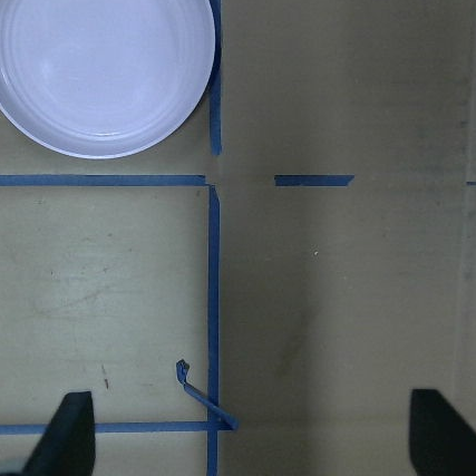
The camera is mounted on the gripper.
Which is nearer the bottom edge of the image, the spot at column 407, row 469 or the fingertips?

The spot at column 407, row 469 is closer to the bottom edge than the fingertips.

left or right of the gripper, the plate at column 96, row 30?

Looks like left.

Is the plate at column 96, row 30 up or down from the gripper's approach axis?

Move up.

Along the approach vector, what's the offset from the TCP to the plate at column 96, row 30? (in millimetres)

Still 315 mm.

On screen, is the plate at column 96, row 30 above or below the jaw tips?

In the image, the plate at column 96, row 30 is above the jaw tips.

